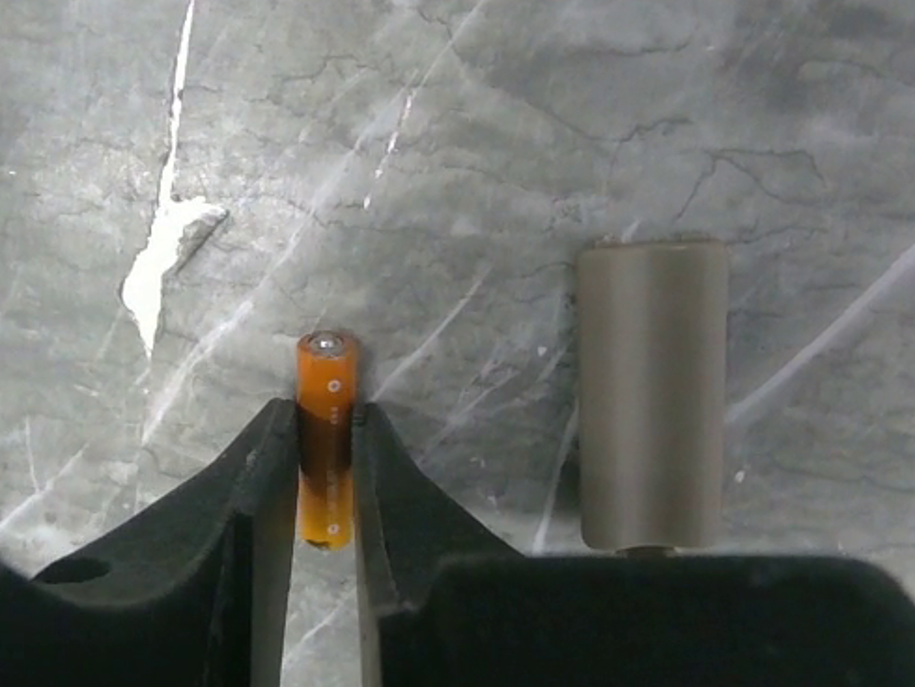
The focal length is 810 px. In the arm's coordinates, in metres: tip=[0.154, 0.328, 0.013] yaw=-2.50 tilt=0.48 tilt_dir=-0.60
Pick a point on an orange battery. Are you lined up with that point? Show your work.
Orange battery: pixel (329, 348)
Where the gripper would land: (325, 402)
Gap right in the picture: about 0.002 m
Gap up in the picture: about 0.012 m
Picture right, in the arm's axes = (cos(yaw), sin(yaw)) = (cos(-2.50), sin(-2.50)) = (-0.801, -0.598)
Picture up, in the arm's axes = (-sin(yaw), cos(yaw)) = (0.598, -0.801)
Move = gap right * picture right + gap up * picture up = 0.002 * (-0.801, -0.598) + 0.012 * (0.598, -0.801) = (0.006, -0.011) m
New position = tip + move = (0.154, 0.328) + (0.006, -0.011) = (0.160, 0.317) m
Length of the move = sqrt(0.006^2 + (-0.011)^2) = 0.013 m
Lined up (within 0.02 m)? 0.013 < 0.02, so yes
